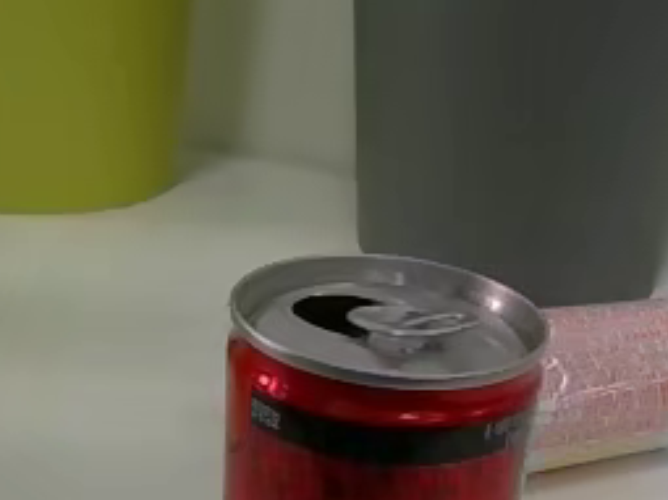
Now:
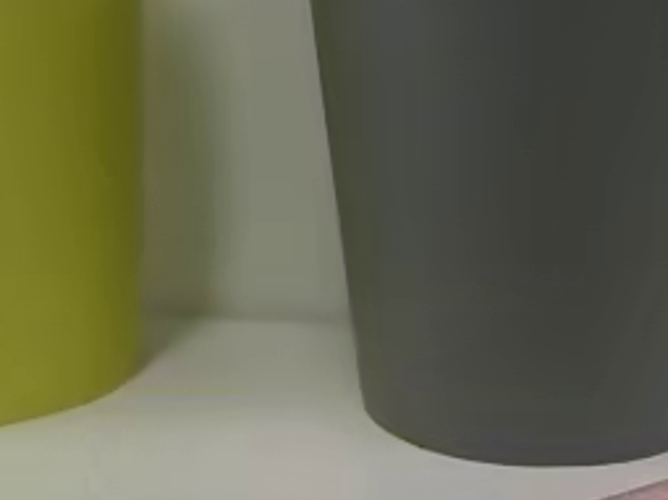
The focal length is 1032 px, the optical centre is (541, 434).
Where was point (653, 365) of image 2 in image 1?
[599, 234]
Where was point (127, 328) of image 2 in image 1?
[163, 148]
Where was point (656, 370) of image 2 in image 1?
[601, 239]
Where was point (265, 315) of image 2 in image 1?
[284, 158]
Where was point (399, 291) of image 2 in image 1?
[396, 143]
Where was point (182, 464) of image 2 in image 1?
[199, 263]
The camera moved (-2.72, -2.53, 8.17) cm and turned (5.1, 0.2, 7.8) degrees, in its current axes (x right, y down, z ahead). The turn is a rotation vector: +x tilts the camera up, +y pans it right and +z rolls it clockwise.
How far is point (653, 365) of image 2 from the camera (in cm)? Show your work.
Same point in image 1: (599, 234)
Lens distortion: small
Corrected for the turn = (599, 234) rotated by (-5.1, -0.2, -7.8) degrees = (574, 322)
Parallax in x = 574 - 653 = -79 px
Pixels from centre = 574 - 541 = 33 px
Depth = (focal length * move right - pixels from centre * move ahead) / parallax = (1032 * (-2.72) - 33 * 8.17) / (-79) = (-2807.04 - 269.61) / (-79) = -3076.65 / (-79) = 38.9 cm
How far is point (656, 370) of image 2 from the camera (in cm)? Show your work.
Same point in image 1: (601, 239)
Lens distortion: small
Corrected for the turn = (601, 239) rotated by (-5.1, -0.2, -7.8) degrees = (576, 327)
Parallax in x = 576 - 656 = -80 px
Pixels from centre = 576 - 541 = 35 px
Depth = (focal length * move right - pixels from centre * move ahead) / parallax = (1032 * (-2.72) - 35 * 8.17) / (-80) = (-2807.04 - 285.95) / (-80) = -3092.99 / (-80) = 38.7 cm
